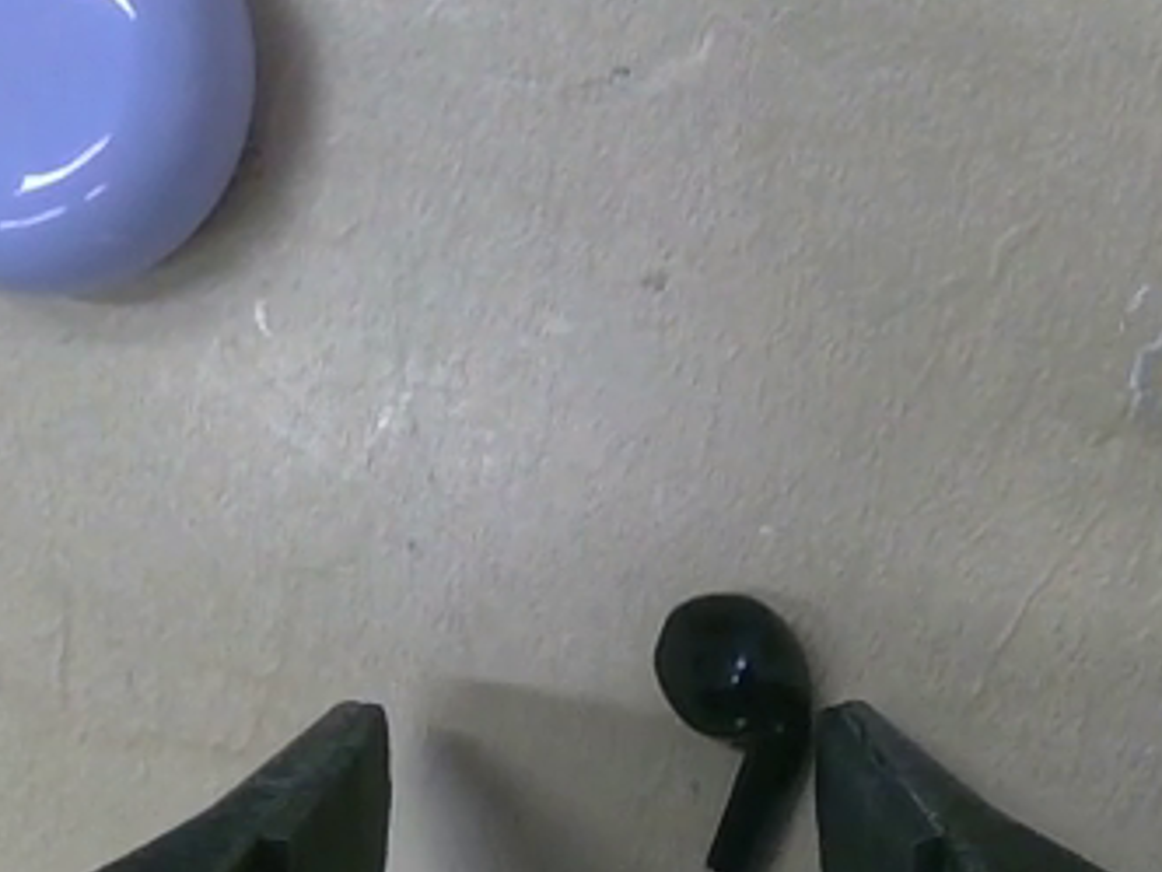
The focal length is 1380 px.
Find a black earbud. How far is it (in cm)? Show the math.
Position in the image: (726, 656)
Endpoints: (712, 596), (777, 836)
Span in pixels = √((777 − 712)² + (836 − 596)²) = 249 px
Actual span ≈ 2.8 cm
Depth = focal length × actual span ÷ span in pixels = 1380 × 2.8 ÷ 249 = 15.5 cm
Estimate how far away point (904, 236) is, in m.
0.15
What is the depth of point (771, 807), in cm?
15.3
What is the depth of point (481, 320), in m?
0.16
